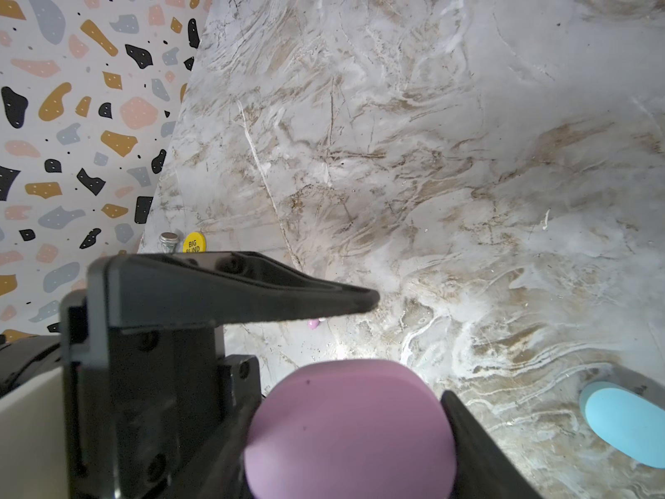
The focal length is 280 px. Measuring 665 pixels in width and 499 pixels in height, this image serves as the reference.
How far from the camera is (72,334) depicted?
0.09 metres

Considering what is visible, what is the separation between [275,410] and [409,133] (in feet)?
1.03

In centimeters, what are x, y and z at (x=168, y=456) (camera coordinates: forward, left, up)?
(9.8, 5.5, -6.5)

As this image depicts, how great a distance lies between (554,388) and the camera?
23.5 cm

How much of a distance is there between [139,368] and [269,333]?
0.31m

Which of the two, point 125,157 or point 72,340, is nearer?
point 72,340

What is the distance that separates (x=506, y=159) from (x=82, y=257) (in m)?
0.72

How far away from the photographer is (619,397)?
197mm

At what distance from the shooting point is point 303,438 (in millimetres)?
76

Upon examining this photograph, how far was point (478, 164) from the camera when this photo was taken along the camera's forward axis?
282 mm

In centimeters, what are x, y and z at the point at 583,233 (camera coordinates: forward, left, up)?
(23.4, -22.5, 1.3)

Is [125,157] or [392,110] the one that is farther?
[125,157]

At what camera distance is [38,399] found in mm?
86

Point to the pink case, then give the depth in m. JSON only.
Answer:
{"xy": [346, 432], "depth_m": 0.075}

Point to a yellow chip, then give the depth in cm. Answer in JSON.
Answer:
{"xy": [193, 243], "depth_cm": 48.2}

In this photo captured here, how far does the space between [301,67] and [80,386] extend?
0.43m

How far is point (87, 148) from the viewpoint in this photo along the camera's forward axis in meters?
0.52

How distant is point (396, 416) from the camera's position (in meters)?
0.07

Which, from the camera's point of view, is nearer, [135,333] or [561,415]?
[135,333]
